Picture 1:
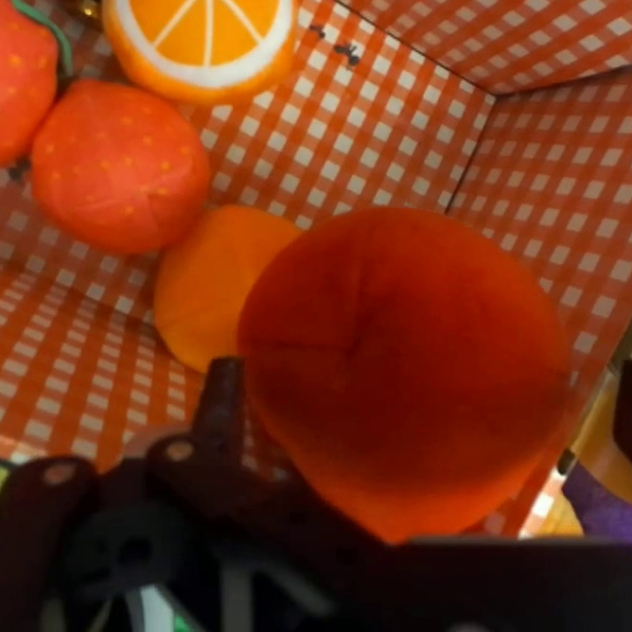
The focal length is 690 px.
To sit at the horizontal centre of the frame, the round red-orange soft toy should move right.
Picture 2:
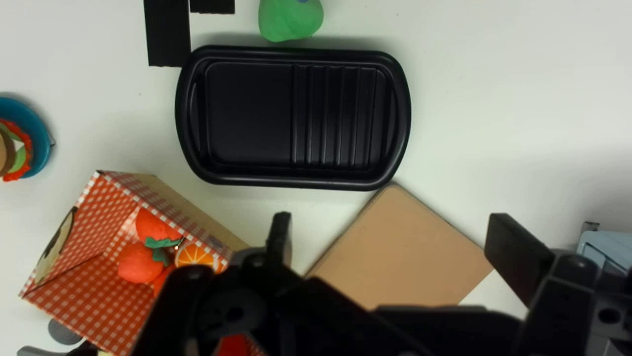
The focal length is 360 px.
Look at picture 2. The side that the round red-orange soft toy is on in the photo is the left.
